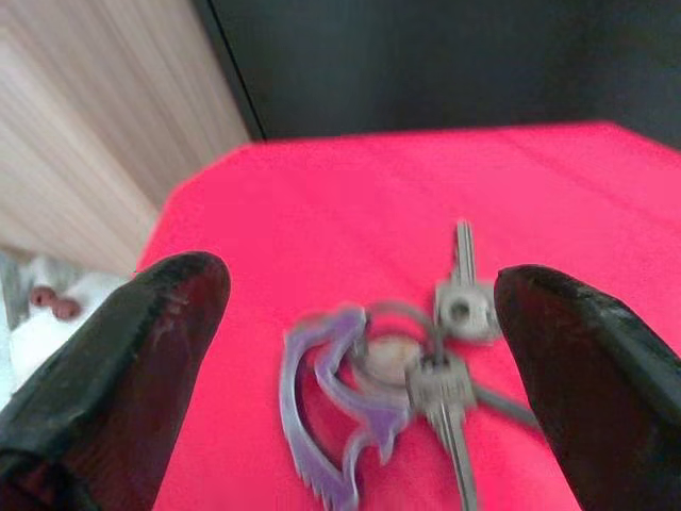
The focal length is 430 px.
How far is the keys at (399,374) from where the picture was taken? Approx. 6.0 in
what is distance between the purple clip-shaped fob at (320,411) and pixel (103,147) Approx. 13.4 in
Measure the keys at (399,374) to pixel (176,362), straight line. Approx. 3.9 in
